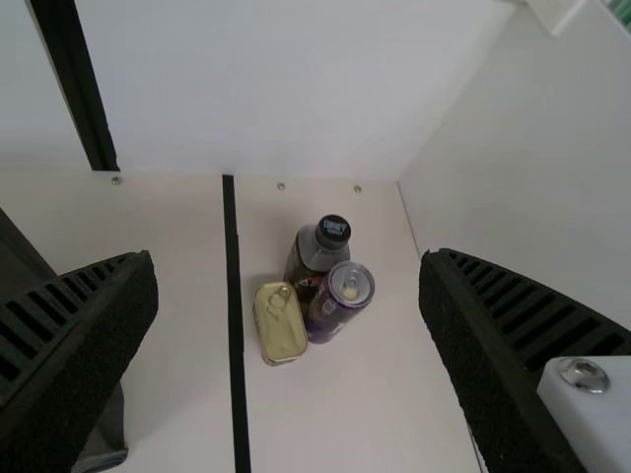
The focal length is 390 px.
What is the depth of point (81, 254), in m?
0.52
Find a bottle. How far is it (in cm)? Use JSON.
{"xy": [320, 245], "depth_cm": 45.0}
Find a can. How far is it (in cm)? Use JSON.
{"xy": [279, 322], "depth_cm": 49.7}
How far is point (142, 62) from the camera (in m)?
0.45
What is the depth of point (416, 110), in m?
0.58
